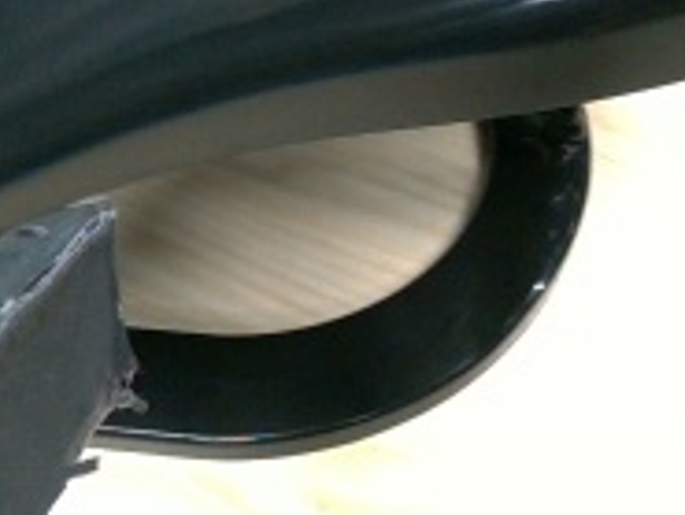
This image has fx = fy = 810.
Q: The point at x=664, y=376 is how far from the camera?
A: 27.8 cm
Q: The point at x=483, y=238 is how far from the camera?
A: 30.8 cm
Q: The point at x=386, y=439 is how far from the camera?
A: 26.9 cm
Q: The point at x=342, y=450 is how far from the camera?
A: 26.7 cm
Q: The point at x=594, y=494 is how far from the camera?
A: 25.7 cm
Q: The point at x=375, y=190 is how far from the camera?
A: 32.5 cm
